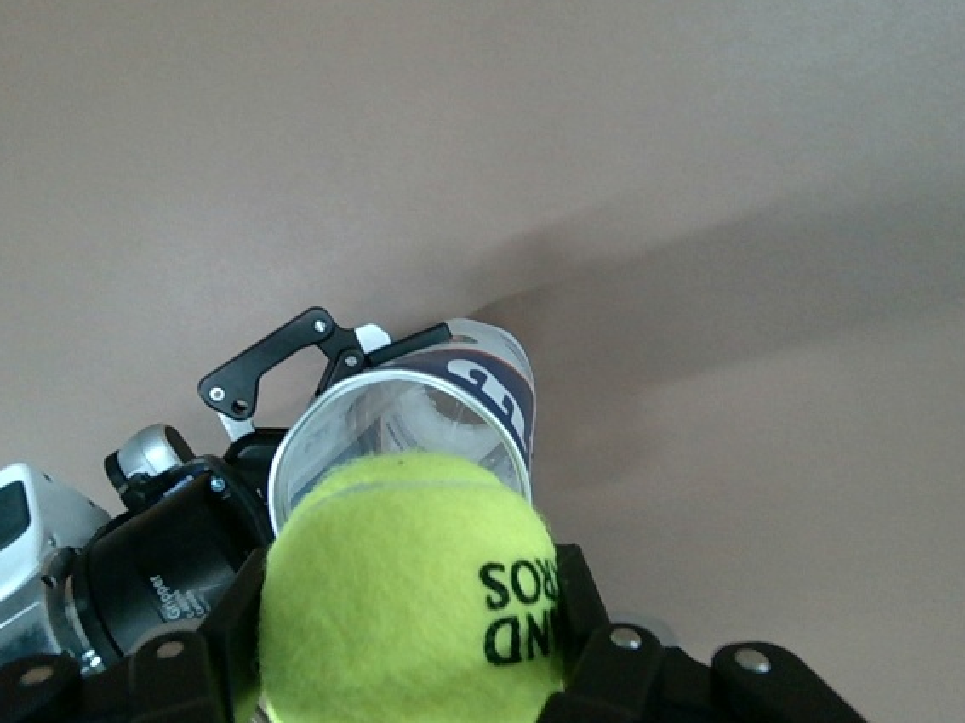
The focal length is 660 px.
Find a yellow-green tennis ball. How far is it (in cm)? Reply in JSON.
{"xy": [409, 614], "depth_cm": 11.7}
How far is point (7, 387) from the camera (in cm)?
49.2
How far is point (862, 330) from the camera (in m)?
0.335
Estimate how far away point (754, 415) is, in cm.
35.9
